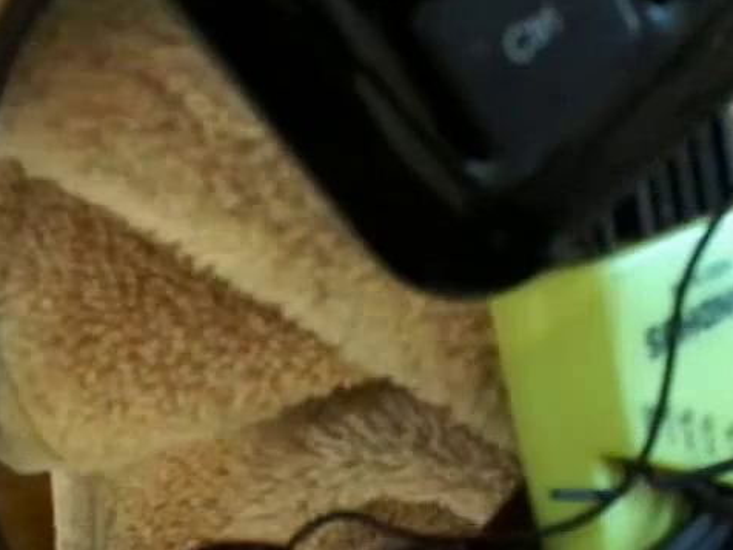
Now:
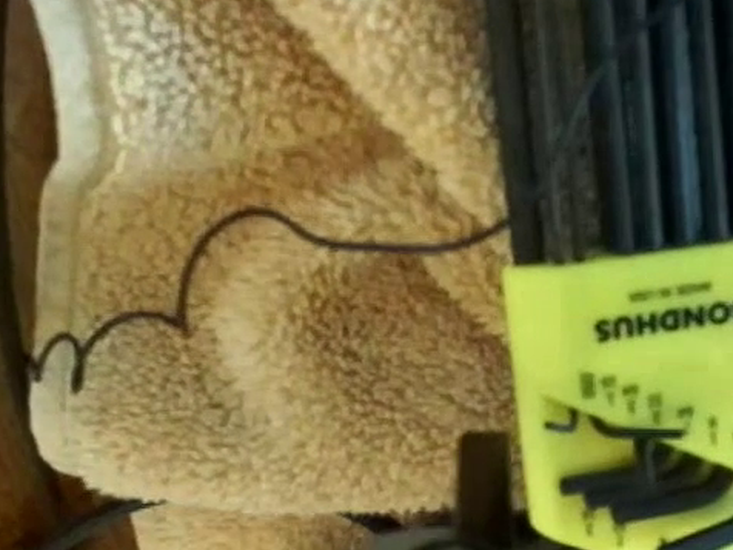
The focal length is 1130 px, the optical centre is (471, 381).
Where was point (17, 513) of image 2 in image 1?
out of view
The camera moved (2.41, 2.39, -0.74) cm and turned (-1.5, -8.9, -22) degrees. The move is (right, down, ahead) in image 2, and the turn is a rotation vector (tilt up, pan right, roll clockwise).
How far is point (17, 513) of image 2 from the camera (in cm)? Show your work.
Same point in image 1: out of view, so can't triangulate
Depth by eye ≈ 25.1 cm
